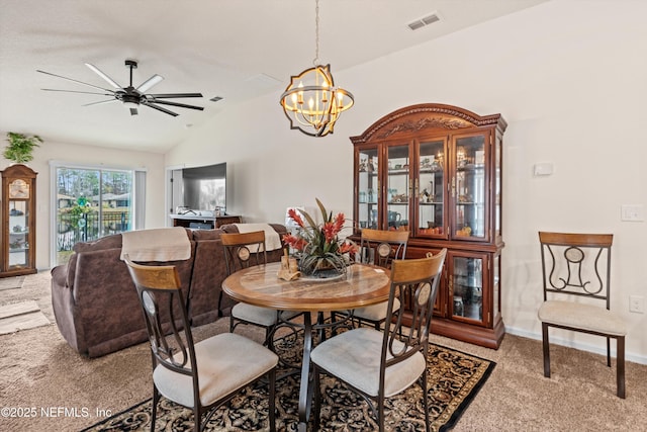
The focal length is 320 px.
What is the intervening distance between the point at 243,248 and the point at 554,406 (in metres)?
2.41

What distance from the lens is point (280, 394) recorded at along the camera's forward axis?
6.77 feet

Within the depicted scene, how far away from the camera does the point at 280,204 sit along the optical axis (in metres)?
5.31

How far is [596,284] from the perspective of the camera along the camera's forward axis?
2668mm

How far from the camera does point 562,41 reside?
2.77 metres

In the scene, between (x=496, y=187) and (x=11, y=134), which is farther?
(x=11, y=134)

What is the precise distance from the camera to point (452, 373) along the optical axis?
2299 millimetres

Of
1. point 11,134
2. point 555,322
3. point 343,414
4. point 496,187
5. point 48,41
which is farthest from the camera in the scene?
point 11,134

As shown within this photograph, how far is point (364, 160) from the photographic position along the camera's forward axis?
11.8 ft

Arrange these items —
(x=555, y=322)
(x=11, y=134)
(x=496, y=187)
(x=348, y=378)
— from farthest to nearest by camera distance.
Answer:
(x=11, y=134)
(x=496, y=187)
(x=555, y=322)
(x=348, y=378)

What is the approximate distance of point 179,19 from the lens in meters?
3.17

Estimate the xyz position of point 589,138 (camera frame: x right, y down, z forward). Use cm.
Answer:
(226, -66, 268)

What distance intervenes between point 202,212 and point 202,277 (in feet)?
11.5

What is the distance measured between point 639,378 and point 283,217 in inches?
172

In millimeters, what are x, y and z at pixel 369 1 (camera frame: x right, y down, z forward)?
(420, -1957, 2887)

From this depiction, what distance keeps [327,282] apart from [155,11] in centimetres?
306

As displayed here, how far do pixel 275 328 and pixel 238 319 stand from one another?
1.23 ft

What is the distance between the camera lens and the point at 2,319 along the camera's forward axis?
336 centimetres

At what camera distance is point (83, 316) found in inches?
96.1

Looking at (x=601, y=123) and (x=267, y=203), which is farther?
(x=267, y=203)

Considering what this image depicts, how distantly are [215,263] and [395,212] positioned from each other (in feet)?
6.38

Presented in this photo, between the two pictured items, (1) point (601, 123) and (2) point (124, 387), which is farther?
(1) point (601, 123)

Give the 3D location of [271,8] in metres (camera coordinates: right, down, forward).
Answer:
(-0.50, -1.97, 3.01)
